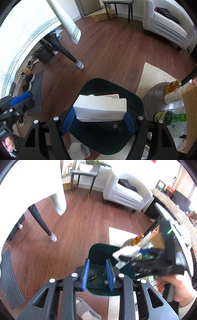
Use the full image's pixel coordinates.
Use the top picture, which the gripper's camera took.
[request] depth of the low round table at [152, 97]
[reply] 321 mm
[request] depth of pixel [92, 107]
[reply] 94 mm
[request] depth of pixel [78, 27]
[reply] 1076 mm
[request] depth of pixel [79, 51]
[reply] 760 mm
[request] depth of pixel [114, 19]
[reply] 1001 mm
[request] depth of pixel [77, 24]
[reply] 1188 mm
